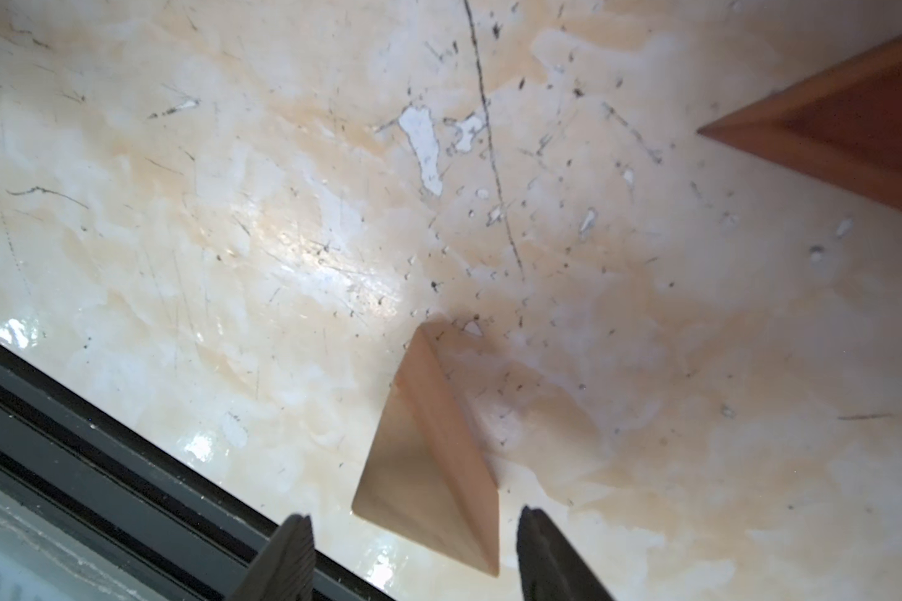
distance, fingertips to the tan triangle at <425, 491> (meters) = 0.01
